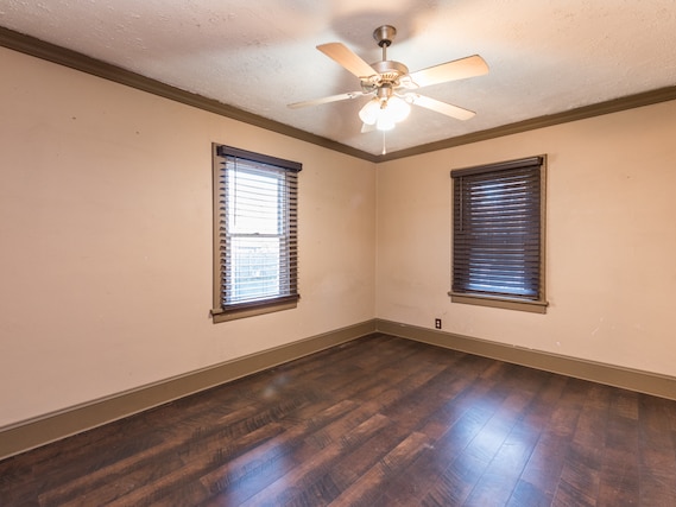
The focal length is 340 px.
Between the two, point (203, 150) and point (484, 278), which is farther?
point (484, 278)

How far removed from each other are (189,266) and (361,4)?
2.17 m

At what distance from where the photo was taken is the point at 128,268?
243 cm

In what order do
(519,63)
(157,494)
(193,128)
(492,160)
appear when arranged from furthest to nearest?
(492,160) > (193,128) > (519,63) > (157,494)

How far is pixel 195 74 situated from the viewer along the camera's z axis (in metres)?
2.45

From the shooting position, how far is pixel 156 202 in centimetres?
257

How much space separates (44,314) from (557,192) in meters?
4.16

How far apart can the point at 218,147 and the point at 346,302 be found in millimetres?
2315

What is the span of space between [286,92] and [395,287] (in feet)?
9.04

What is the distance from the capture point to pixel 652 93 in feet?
9.11

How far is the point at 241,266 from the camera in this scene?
124 inches

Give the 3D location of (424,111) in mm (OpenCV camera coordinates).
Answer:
(782, -1289, 3117)

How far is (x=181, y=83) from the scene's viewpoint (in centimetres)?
258

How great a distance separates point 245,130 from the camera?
10.3 ft

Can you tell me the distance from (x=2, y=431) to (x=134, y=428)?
0.67 meters

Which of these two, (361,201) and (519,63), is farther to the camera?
(361,201)

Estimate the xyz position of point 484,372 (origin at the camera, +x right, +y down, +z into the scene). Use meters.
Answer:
(1.39, 1.14, 3.30)

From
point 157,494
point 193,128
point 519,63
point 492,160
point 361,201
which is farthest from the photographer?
point 361,201

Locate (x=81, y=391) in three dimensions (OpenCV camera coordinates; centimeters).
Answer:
(-168, 90, 222)

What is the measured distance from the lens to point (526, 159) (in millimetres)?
3388

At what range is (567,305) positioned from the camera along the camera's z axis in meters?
3.23

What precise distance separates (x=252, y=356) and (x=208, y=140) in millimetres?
1977

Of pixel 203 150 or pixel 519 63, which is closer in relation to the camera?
pixel 519 63
